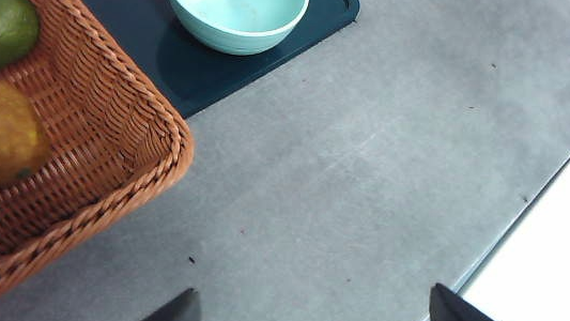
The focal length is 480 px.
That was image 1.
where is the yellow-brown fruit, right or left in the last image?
Left.
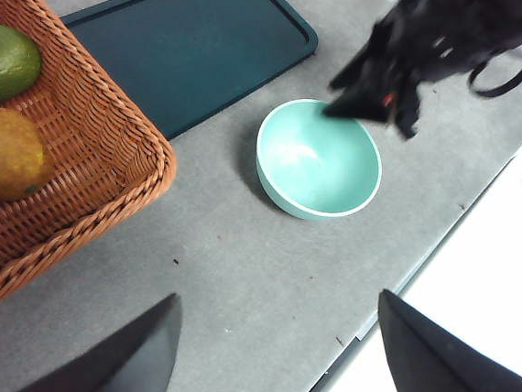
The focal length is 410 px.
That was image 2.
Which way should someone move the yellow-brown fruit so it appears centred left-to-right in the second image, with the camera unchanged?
Right.
